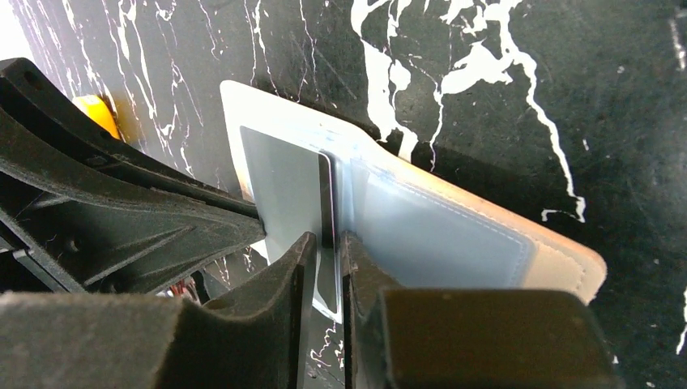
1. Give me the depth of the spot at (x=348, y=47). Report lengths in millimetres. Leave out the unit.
117
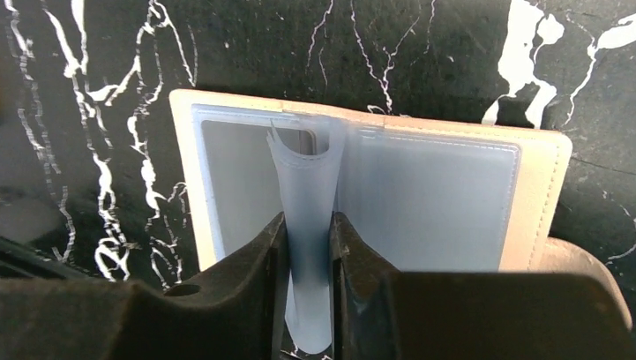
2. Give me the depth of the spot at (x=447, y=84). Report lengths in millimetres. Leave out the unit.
136
